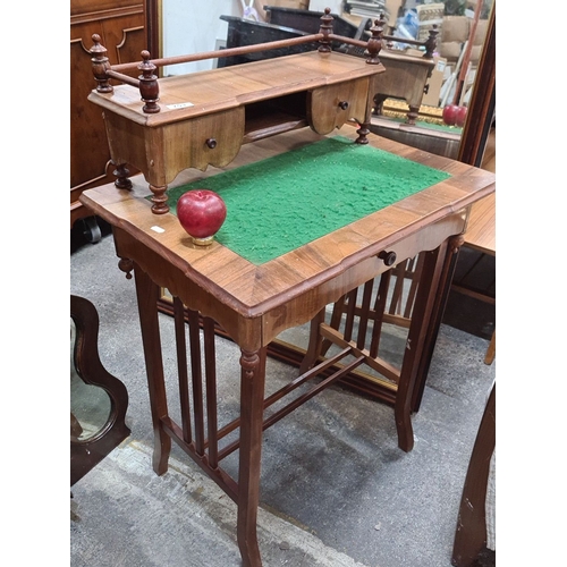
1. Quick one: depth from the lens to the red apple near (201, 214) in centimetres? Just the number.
132
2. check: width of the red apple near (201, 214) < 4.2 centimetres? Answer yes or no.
no
